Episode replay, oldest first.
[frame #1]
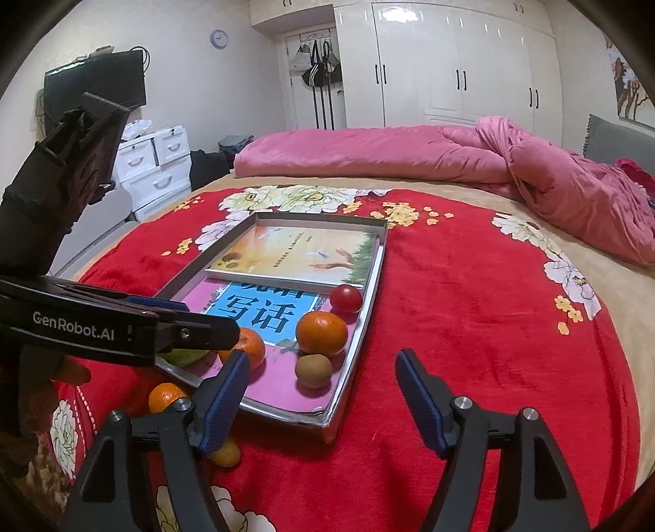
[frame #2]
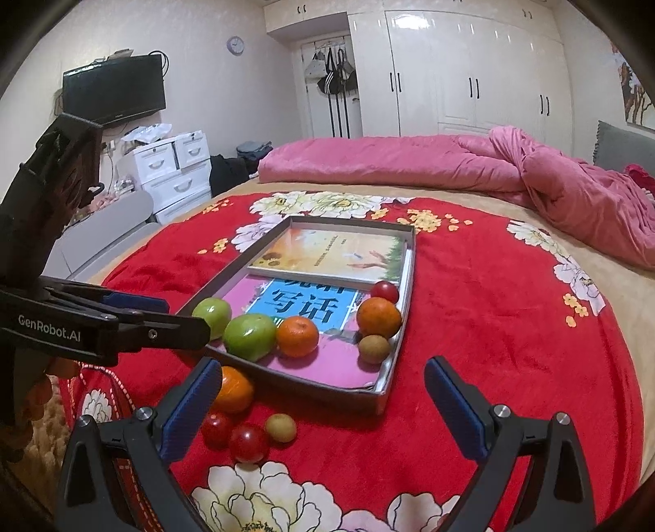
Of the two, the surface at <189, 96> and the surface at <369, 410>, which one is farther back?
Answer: The surface at <189, 96> is further.
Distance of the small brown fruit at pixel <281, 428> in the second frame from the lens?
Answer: Its depth is about 160 millimetres.
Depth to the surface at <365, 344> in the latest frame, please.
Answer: Somewhere near 206 millimetres.
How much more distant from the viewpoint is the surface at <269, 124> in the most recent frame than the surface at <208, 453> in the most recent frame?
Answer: The gap is 2262 millimetres.
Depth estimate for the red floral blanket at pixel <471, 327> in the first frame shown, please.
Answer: Roughly 205 millimetres from the viewpoint.
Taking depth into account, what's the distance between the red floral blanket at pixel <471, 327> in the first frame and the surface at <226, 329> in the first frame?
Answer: approx 206 millimetres
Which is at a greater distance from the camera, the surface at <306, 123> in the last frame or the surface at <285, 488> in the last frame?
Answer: It would be the surface at <306, 123> in the last frame.
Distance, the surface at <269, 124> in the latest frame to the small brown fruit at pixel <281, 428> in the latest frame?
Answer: Roughly 3053 millimetres in a straight line.
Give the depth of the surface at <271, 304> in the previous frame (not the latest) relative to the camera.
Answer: Close to 260 millimetres.
